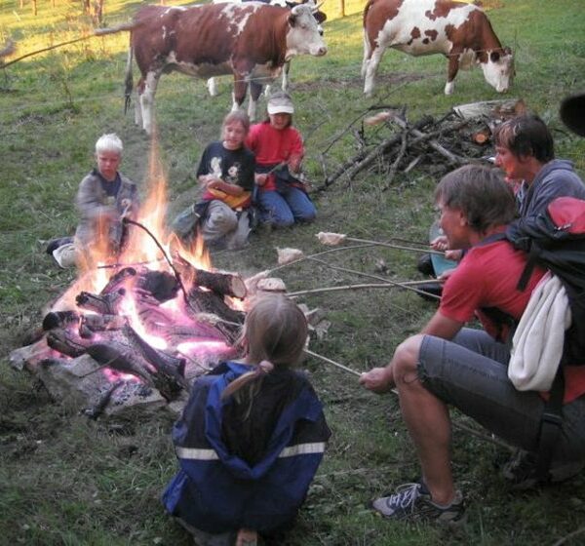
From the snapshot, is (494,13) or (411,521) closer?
(411,521)

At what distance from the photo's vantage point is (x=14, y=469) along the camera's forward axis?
3234 mm

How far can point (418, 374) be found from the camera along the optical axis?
2664 millimetres

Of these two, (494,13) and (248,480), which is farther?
(494,13)

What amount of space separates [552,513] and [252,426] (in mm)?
1342

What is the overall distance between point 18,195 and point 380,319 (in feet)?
15.0

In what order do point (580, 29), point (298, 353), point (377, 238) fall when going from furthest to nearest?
point (580, 29), point (377, 238), point (298, 353)

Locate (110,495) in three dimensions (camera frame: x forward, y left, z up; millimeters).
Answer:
(3072, 806, -987)

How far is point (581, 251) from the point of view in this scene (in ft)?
8.10

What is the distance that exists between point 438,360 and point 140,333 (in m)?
2.09

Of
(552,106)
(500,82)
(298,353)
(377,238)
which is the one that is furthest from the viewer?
(500,82)

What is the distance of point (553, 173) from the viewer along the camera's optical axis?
11.7 feet

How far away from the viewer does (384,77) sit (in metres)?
12.9

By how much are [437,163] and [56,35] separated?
9892 millimetres

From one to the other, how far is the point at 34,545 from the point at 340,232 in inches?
166

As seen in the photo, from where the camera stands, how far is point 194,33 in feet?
32.0

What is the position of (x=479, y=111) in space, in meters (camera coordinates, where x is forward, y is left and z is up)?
(8.19, -2.20, 1.91)

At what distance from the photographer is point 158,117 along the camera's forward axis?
10.7 meters

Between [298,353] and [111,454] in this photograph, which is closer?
[298,353]

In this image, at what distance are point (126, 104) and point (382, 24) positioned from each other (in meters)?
4.49

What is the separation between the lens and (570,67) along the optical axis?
12.1 metres

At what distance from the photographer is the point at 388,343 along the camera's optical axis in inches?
177

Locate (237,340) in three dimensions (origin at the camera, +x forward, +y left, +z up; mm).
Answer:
(3941, 313, -385)
